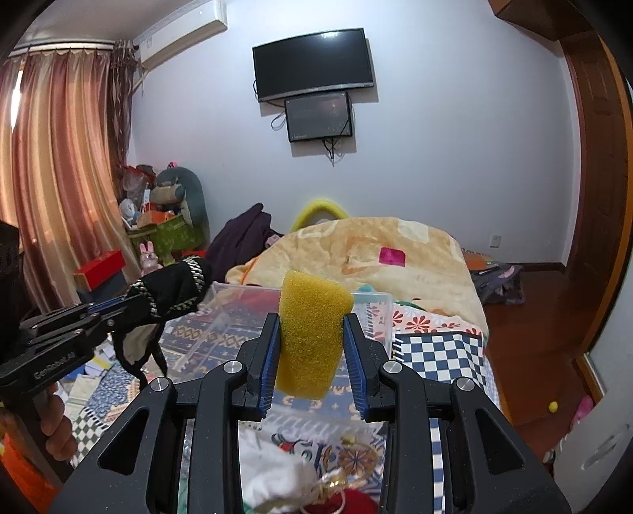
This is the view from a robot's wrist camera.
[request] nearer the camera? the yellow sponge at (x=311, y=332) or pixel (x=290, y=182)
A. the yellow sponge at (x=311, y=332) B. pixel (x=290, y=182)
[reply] A. the yellow sponge at (x=311, y=332)
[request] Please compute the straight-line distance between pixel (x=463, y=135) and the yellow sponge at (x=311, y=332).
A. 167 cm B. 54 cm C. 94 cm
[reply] A. 167 cm
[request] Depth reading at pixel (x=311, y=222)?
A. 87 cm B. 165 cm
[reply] B. 165 cm
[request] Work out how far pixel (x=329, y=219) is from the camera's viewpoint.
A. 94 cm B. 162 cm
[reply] B. 162 cm
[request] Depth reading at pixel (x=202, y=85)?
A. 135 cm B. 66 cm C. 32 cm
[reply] A. 135 cm
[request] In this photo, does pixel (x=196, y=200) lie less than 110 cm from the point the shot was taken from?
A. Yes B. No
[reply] B. No
